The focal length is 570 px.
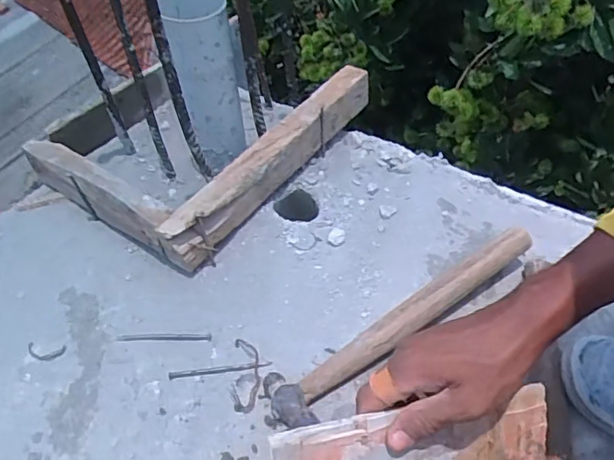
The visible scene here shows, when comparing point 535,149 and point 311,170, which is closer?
point 311,170

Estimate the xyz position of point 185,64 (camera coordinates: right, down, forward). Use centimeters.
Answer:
(-13.6, -18.6, 63.6)

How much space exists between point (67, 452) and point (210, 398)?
14.1 cm

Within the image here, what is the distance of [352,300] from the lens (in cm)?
64.2

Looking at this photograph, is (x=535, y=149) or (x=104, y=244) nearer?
(x=104, y=244)

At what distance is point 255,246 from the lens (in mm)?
700

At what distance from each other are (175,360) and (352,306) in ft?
0.661

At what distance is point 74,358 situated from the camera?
23.76 inches

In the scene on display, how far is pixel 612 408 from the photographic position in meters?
0.508

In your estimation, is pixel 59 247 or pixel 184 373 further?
pixel 59 247

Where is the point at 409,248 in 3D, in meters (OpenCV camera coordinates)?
(0.124, 0.022, 0.683)

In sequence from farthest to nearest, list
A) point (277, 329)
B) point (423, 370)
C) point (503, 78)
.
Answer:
point (503, 78)
point (277, 329)
point (423, 370)

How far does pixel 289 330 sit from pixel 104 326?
0.207 meters

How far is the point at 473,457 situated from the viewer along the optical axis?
443 millimetres

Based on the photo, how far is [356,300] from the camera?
0.641 meters

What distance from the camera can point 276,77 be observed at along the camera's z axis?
7.642 feet

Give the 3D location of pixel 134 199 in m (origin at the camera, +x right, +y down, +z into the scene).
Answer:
(-0.205, -0.037, 0.674)

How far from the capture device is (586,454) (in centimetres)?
51.8

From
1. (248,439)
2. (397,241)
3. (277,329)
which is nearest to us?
(248,439)

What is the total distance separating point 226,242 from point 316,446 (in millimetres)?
345

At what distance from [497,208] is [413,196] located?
0.107 m

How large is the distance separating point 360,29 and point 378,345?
114.9 centimetres

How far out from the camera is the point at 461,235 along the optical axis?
2.276 ft
